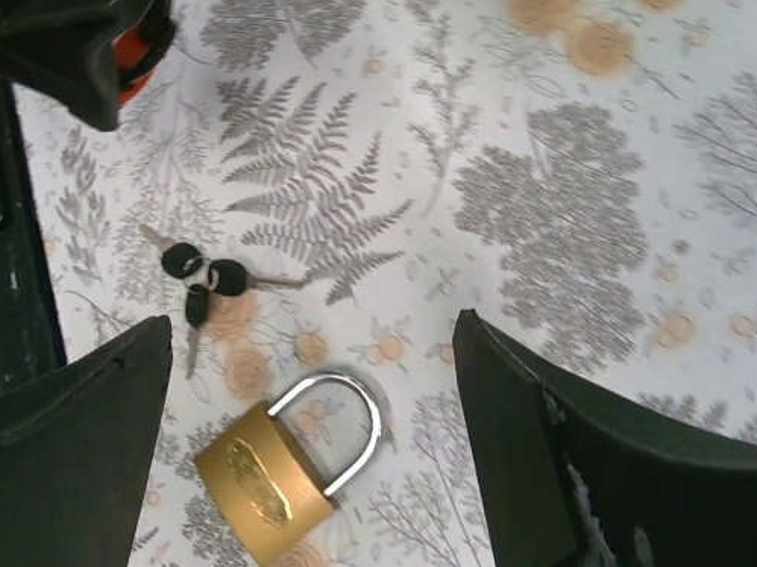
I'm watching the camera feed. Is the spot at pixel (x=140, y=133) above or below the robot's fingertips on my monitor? Above
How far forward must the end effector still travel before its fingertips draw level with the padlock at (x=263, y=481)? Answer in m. 0.022m
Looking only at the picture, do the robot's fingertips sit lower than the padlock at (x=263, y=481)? No
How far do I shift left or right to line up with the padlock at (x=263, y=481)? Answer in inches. Left 1.0in
